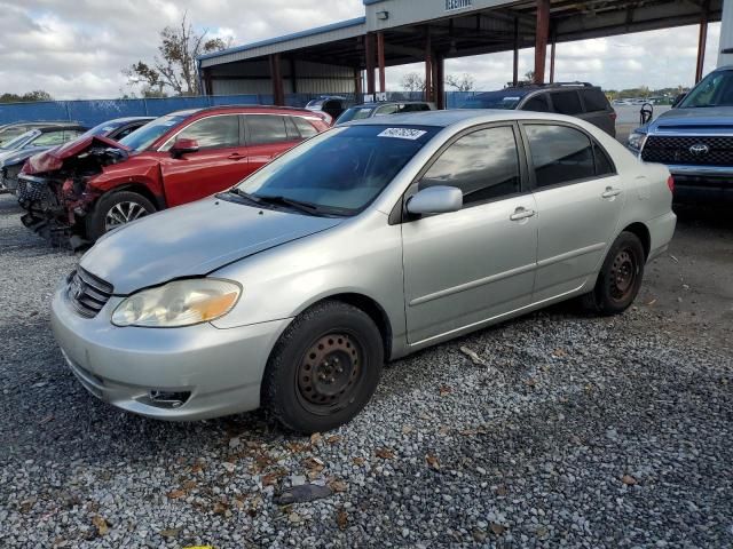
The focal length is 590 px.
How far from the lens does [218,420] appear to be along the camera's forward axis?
10.6ft

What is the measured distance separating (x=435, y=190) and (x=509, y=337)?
1.58 metres

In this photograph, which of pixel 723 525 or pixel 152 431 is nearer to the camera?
pixel 723 525

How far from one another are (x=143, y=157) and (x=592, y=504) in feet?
20.8

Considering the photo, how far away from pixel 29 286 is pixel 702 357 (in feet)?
19.6

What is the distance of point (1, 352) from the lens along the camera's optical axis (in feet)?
13.8

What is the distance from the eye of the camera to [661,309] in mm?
4875

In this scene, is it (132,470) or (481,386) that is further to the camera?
(481,386)

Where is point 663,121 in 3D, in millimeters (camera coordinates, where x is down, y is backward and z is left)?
(-1925, -7457, -3742)

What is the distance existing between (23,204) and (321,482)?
6.82m

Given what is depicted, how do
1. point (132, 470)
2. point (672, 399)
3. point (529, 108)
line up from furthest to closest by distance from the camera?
point (529, 108) > point (672, 399) > point (132, 470)

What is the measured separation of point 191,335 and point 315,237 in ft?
2.54

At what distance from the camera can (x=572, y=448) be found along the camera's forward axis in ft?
9.50

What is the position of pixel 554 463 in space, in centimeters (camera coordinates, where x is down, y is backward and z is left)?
(89, -278, -88)

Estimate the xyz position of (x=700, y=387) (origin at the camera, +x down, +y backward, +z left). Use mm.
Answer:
(667, -3504, -1975)

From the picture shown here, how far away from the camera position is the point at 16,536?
7.77 ft

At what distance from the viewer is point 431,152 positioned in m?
3.43

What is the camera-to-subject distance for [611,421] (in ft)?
10.3

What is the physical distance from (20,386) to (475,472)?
2.82 metres

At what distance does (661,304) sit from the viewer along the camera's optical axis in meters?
4.98

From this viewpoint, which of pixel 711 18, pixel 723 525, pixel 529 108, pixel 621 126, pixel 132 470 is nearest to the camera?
pixel 723 525

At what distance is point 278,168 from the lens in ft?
13.4

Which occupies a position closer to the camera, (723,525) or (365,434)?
(723,525)
